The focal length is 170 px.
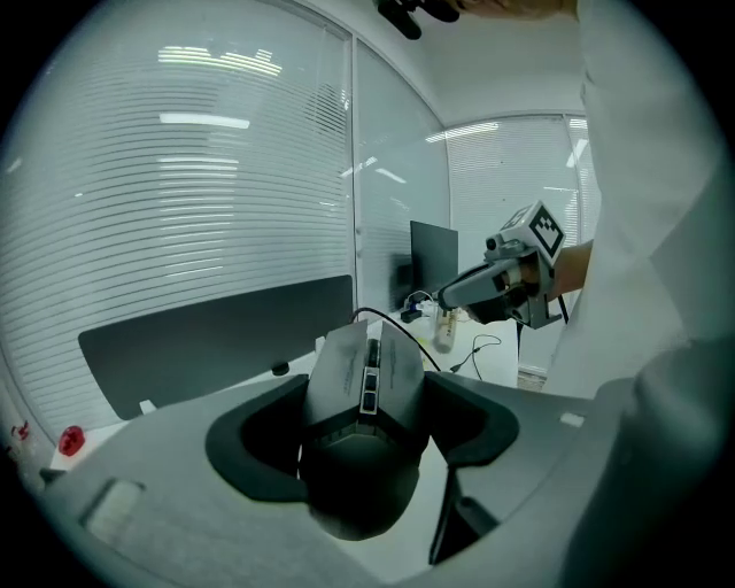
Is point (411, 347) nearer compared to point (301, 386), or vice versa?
point (301, 386)

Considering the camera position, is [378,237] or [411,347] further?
[378,237]

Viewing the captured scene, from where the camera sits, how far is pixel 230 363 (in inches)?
14.23

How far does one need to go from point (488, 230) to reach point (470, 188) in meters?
0.442

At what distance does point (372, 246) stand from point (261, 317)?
54.0cm

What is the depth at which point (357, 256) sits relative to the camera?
2.267ft

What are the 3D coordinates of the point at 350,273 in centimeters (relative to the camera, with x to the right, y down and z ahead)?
(-6.8, -6.9, 68.7)

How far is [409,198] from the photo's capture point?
957mm

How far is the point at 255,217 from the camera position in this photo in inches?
15.58

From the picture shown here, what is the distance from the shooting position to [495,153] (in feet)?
3.715

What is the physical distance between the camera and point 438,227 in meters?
0.911

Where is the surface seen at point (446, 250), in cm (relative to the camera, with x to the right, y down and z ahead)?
(48.9, -25.1, 101.2)

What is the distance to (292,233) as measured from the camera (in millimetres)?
485

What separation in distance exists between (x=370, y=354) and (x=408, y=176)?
1.132 metres

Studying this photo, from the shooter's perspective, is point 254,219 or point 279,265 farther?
point 279,265

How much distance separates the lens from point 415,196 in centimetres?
100.7

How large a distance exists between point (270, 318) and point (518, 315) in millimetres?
533

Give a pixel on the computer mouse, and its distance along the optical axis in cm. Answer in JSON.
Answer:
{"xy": [365, 380], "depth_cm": 9.8}
